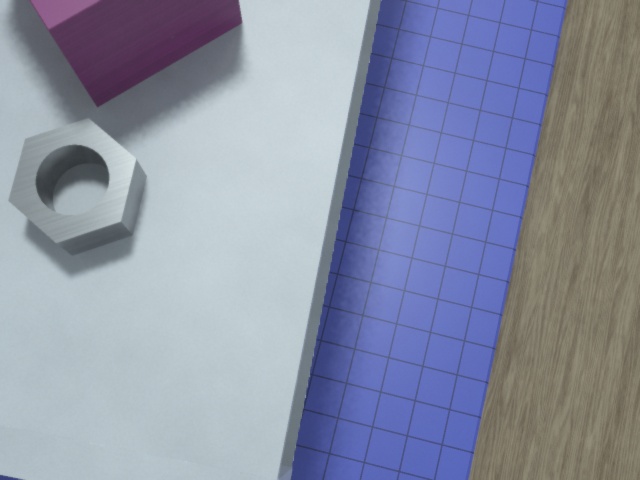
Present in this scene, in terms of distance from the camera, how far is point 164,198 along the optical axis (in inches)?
12.60

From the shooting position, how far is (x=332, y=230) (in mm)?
519

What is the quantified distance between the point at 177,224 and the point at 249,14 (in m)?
0.085

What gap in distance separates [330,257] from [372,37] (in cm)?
13.9

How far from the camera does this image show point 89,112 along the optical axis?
1.073 ft

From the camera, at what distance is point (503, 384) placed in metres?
1.250

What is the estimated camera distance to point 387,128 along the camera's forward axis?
55.0 cm

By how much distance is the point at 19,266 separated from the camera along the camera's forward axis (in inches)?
12.36

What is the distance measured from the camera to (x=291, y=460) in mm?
490

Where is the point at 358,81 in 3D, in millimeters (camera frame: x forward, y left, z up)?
(540, -23, 95)

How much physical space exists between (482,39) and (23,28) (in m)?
0.316

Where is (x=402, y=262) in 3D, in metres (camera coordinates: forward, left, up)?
(0.531, -0.049, -0.013)

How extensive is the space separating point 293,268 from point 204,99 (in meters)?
0.071

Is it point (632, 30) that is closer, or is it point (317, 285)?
point (317, 285)

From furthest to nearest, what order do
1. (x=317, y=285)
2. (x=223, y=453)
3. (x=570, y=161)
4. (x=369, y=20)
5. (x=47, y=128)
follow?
(x=570, y=161)
(x=369, y=20)
(x=317, y=285)
(x=47, y=128)
(x=223, y=453)

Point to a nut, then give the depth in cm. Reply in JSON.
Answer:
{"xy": [60, 158], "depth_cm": 31.0}

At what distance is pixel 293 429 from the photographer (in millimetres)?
493

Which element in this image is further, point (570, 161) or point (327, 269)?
point (570, 161)
